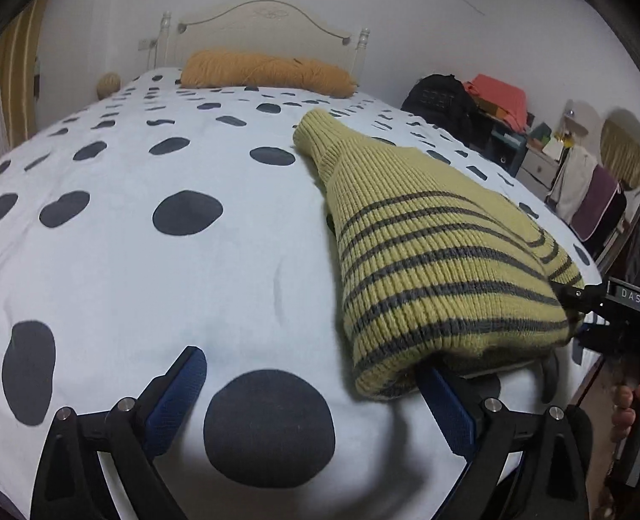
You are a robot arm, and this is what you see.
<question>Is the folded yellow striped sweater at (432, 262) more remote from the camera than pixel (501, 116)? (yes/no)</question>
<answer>no</answer>
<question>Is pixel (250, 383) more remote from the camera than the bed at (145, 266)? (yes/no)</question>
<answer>no</answer>
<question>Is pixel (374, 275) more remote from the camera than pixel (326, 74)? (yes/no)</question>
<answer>no</answer>
